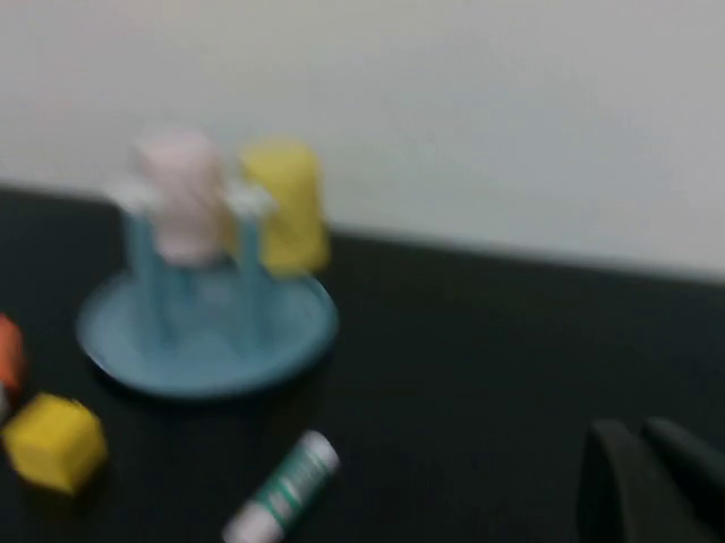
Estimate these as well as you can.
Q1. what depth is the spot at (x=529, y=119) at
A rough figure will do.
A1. Around 55 cm.

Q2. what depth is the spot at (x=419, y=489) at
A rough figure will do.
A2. Around 38 cm.

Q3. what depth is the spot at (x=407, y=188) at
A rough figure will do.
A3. Around 60 cm.

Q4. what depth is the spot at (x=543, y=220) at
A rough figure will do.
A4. Around 59 cm.

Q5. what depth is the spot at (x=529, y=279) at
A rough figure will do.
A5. Around 57 cm.

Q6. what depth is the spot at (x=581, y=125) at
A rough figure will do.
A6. Around 54 cm.

